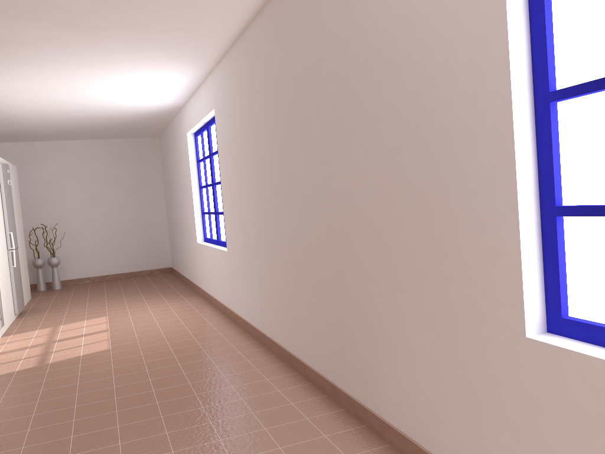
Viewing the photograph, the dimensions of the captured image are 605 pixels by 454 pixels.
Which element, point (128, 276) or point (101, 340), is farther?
point (128, 276)

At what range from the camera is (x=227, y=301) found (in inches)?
218

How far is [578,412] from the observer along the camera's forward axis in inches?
57.1

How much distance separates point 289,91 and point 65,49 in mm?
2051

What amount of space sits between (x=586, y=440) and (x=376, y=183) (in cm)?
130

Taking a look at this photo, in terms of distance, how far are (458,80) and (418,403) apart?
132 cm

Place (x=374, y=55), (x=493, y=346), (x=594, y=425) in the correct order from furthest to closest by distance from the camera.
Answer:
(x=374, y=55), (x=493, y=346), (x=594, y=425)

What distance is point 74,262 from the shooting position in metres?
9.13

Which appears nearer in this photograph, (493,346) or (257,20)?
(493,346)

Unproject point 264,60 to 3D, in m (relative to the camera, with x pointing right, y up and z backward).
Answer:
(-0.27, 1.16, -3.65)

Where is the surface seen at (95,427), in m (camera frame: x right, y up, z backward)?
(-1.16, -1.13, -2.94)

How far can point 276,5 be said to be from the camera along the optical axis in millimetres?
3329

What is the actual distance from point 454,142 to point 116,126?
23.5ft

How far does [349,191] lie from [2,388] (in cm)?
298

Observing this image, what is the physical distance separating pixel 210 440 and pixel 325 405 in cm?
68

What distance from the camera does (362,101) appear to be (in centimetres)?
241

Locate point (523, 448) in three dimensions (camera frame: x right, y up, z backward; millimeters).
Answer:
(702, -702, -1661)

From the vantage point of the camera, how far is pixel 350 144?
257 centimetres

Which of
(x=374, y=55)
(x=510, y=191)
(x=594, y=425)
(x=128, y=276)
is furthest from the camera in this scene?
(x=128, y=276)

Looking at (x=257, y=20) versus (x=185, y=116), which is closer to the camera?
(x=257, y=20)

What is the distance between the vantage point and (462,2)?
67.9 inches

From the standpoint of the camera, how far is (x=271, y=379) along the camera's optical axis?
11.5ft

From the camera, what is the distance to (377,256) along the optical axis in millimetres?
2425
